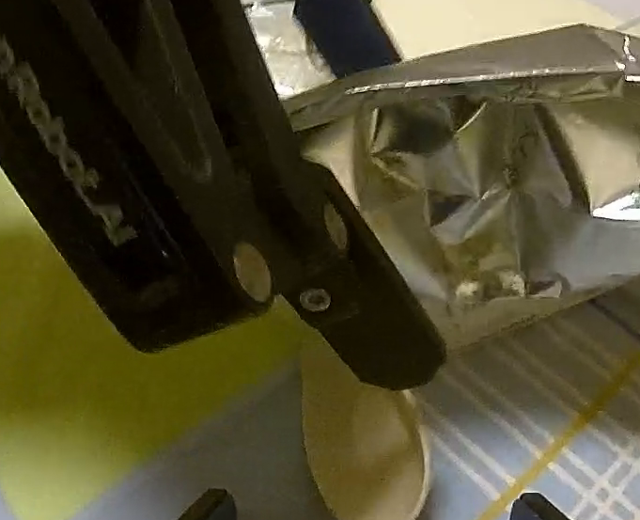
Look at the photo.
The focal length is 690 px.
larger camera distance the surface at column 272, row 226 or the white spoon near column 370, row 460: white spoon near column 370, row 460
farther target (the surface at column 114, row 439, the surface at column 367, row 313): surface at column 114, row 439
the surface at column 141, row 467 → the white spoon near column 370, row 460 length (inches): 2.2
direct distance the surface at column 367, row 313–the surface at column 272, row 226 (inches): 1.1
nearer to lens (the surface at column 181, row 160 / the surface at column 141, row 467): surface at column 181, row 160
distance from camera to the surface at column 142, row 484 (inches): 6.3
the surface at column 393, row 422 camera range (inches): 5.9
